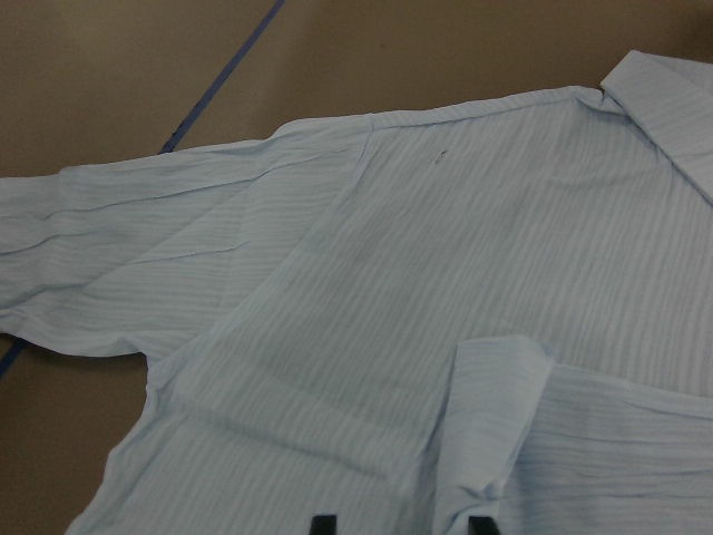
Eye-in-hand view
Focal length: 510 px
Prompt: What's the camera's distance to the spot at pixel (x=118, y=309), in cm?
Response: 32.6

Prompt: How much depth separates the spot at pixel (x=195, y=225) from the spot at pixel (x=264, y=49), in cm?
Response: 9.1

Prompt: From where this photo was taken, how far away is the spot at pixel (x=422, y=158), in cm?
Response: 34.8

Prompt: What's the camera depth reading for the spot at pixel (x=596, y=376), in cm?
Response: 25.3

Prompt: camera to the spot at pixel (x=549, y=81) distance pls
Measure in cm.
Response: 36.3

